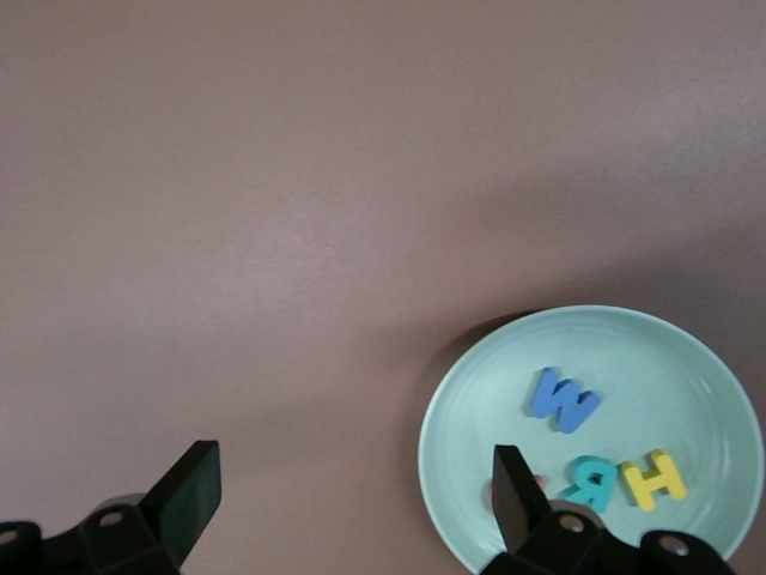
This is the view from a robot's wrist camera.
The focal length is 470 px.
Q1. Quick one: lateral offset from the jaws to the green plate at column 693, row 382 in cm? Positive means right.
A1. +19.8

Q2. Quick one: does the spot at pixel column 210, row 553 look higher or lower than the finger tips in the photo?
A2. lower

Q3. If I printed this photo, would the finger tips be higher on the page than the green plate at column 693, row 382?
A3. no

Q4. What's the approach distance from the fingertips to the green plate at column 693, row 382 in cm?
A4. 11.7

